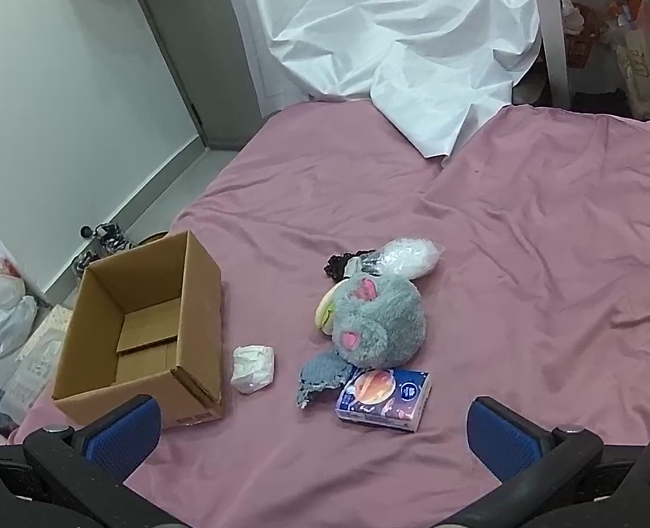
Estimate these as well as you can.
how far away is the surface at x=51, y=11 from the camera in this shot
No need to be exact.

4 ft

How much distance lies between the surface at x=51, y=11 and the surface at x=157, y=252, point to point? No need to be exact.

4 ft

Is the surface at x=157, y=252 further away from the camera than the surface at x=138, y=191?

no

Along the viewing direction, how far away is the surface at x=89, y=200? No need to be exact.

5 ft

